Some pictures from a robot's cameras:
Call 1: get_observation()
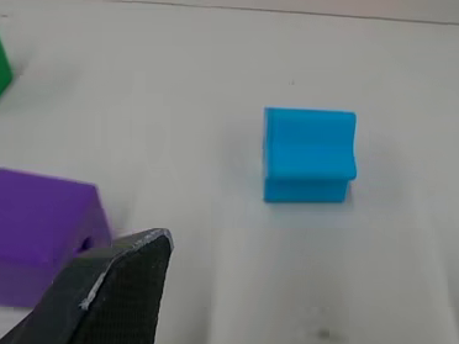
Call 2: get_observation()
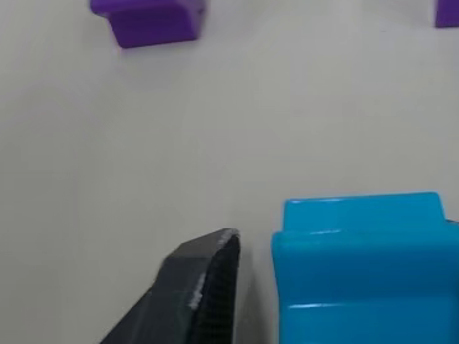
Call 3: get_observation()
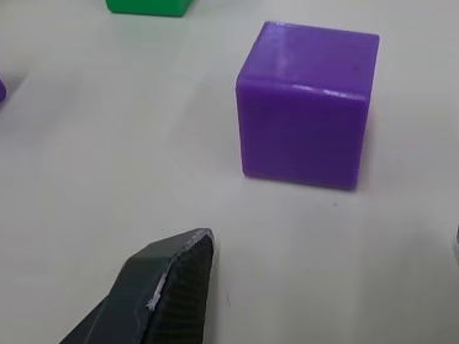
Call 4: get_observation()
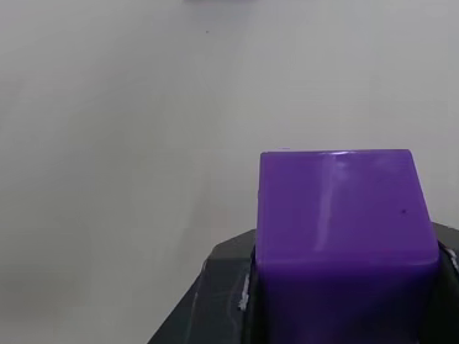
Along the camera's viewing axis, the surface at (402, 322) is 8 cm out.
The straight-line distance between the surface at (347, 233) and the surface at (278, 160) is 2 cm.
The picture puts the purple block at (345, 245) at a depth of 8 cm.
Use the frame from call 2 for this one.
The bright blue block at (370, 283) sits 8 cm from the camera.
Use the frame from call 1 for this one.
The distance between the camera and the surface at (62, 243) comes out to 12 cm.
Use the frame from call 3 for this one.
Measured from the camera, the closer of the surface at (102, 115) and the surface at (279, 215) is the surface at (279, 215).
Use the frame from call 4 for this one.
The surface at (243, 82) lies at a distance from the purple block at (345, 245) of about 8 cm.
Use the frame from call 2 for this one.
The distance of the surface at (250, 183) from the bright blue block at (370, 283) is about 5 cm.
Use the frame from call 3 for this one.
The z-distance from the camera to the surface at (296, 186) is 12 cm.
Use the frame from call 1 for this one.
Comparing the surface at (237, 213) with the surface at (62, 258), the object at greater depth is the surface at (237, 213).
